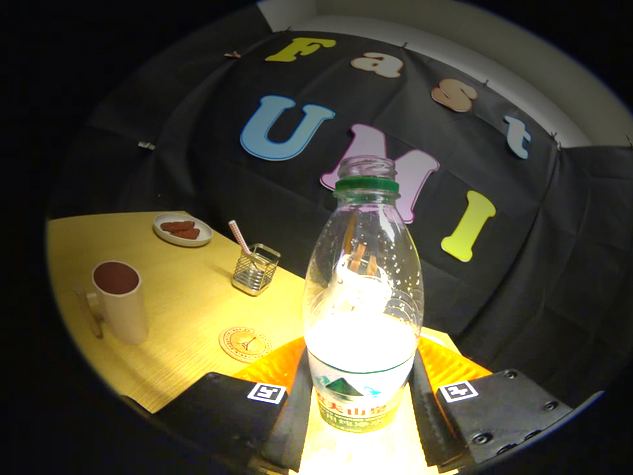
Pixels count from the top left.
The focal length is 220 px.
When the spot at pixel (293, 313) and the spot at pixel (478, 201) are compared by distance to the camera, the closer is the spot at pixel (293, 313).
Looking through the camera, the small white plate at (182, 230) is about 62.0 centimetres away.
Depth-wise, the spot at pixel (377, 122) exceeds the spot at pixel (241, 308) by 28.7 centimetres.
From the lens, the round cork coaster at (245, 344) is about 28.0 centimetres away.
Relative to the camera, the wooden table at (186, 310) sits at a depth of 30.3 centimetres.
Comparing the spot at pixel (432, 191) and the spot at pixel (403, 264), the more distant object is the spot at pixel (432, 191).
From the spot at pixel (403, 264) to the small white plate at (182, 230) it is 72.5 centimetres.
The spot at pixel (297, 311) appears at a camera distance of 43.2 centimetres.
